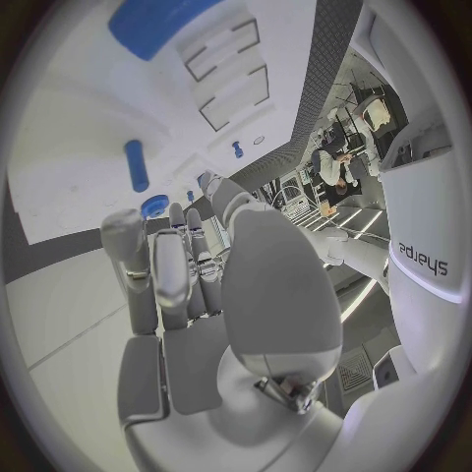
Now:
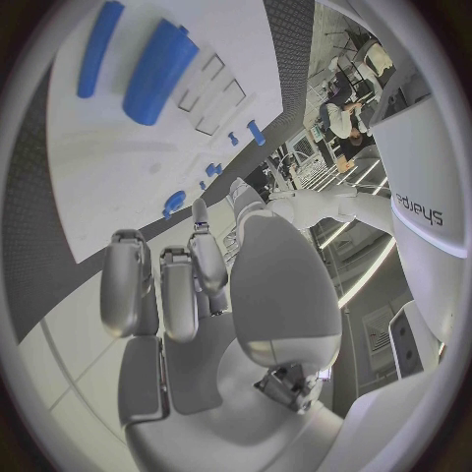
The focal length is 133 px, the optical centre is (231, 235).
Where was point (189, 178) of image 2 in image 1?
[176, 182]
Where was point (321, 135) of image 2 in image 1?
[308, 178]
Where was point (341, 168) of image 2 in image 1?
[324, 213]
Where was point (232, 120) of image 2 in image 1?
[243, 126]
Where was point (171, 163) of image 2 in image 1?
[162, 154]
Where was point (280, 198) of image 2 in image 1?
hidden
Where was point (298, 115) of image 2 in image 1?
[299, 151]
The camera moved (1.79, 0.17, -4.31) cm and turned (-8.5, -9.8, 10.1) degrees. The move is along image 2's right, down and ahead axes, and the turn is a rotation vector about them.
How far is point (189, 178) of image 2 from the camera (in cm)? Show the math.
In image 1: (176, 182)
Lens distortion: too large to triangulate
Depth by eye ≈ 28.5 cm
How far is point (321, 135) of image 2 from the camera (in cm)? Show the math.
In image 1: (308, 178)
Lens distortion: too large to triangulate
Depth by eye ≈ 219.2 cm
